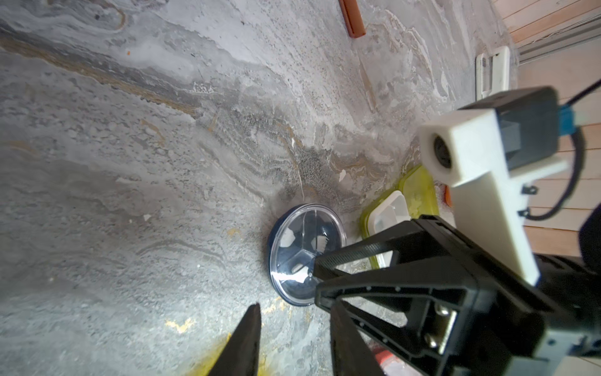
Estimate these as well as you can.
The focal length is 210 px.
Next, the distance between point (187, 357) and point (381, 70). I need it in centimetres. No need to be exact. 29 cm
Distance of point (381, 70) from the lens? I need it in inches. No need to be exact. 9 in
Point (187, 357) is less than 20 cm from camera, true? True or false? True
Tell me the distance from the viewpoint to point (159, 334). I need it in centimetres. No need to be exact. 13 cm
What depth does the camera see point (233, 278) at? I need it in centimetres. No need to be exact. 15 cm
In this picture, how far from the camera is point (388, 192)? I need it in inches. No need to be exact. 10 in
